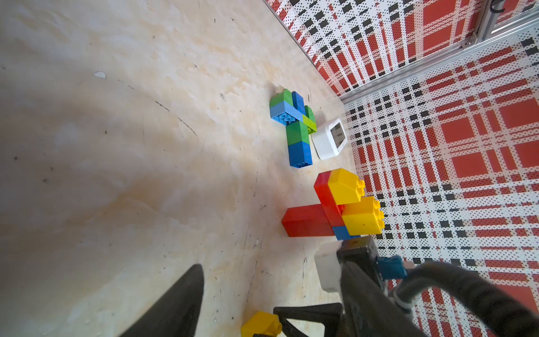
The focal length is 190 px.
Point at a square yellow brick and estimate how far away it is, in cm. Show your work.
Position in the image: (362, 214)
Edges: (343, 219), (383, 213)
Size in the image = sqrt((383 - 343)**2 + (219 - 213)**2) = 40 px
Real size ~ 4.9 cm
Depth = focal length * real size / size in the image = 190 * 4.9 / 40 = 23.3 cm
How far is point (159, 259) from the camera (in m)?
0.157
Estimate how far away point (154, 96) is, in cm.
18.3
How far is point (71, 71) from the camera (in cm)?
13.9
